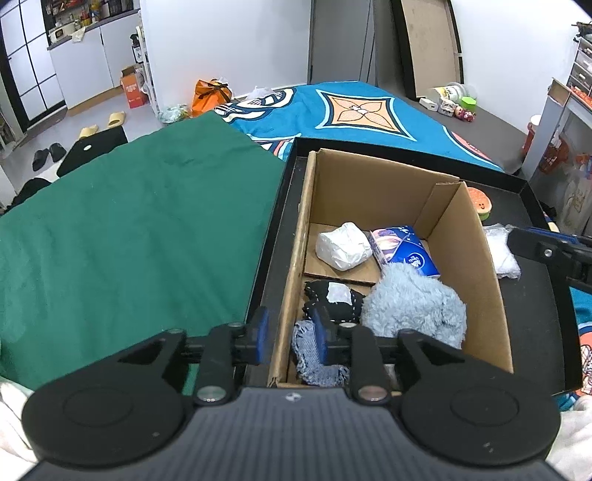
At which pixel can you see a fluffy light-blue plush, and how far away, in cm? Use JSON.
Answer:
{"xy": [414, 303], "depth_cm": 17.3}

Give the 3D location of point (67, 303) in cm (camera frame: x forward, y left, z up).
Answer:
(25.6, 28.1, -7.2)

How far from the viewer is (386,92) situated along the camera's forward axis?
0.586m

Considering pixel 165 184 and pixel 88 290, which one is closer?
pixel 88 290

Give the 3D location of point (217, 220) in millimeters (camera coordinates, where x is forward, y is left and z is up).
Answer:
(337, 93, 33)

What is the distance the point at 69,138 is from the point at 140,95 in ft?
2.118

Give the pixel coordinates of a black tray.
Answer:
(533, 333)

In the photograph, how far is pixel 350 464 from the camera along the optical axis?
38mm

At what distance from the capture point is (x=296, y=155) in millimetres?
403

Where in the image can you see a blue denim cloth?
[315,365]

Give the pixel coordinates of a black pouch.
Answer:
(329, 300)

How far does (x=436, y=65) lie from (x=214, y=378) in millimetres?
1020

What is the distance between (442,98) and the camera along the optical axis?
62.0 cm

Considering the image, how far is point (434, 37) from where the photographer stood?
0.636 metres

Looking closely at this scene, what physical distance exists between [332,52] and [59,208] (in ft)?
4.966

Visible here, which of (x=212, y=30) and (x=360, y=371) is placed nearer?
(x=360, y=371)

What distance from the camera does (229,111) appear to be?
1.671 ft

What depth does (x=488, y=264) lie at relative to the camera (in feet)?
0.579

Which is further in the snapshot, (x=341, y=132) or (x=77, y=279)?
(x=341, y=132)

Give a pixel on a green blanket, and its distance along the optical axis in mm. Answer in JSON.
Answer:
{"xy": [130, 229], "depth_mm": 326}

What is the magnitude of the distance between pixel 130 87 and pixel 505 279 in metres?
2.198

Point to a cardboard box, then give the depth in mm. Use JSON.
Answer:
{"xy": [477, 281], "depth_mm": 186}

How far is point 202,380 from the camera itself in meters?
0.064
